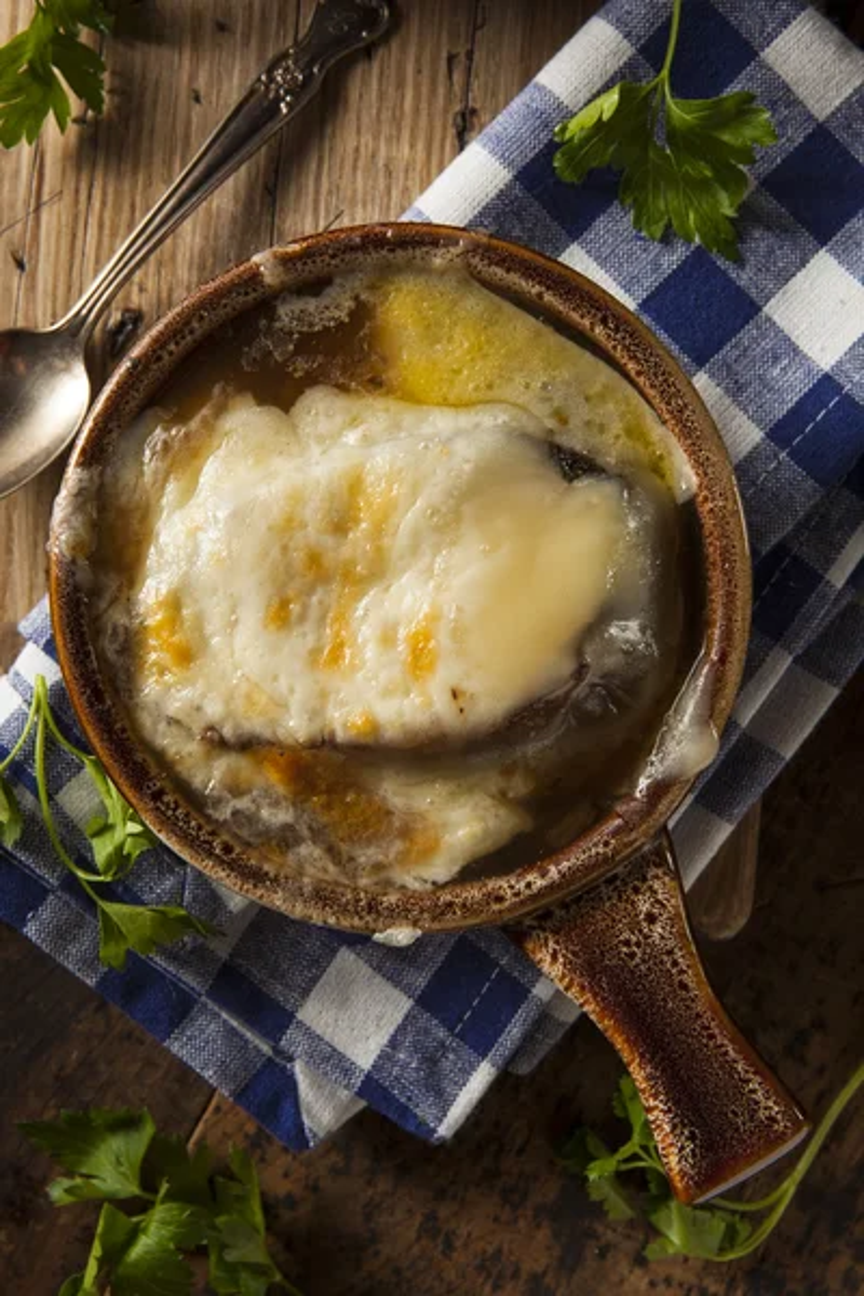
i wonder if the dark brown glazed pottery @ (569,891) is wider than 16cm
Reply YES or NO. NO
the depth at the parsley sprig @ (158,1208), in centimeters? About 45.8cm.
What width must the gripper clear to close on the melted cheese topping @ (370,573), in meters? Best guess: 0.085m.
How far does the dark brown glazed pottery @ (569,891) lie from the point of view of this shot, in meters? Around 0.397m.
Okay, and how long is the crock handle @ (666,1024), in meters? Roughly 0.059m at its longest.
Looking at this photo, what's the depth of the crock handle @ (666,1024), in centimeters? That's 40.6cm.
